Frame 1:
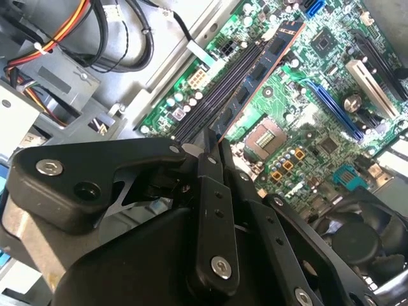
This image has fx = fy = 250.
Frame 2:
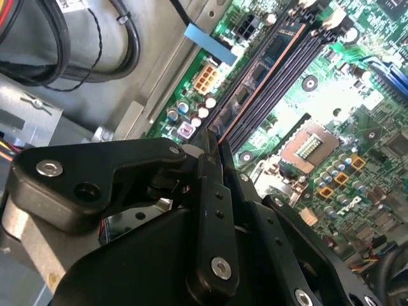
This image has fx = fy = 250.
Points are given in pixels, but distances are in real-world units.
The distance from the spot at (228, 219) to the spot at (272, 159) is 0.141 m.
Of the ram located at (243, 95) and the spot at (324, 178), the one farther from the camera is the spot at (324, 178).
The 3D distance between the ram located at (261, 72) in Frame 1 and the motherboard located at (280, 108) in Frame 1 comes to 0.143 m.
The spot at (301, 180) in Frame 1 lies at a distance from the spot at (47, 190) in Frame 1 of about 0.304 m.
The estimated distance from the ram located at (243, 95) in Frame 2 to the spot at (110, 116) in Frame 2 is 0.105 m.
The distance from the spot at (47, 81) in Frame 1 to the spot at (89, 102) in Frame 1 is 0.042 m.
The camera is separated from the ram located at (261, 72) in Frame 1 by 0.144 m.
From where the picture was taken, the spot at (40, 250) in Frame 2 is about 0.062 m away.
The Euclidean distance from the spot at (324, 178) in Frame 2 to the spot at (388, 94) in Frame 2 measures 0.082 m.
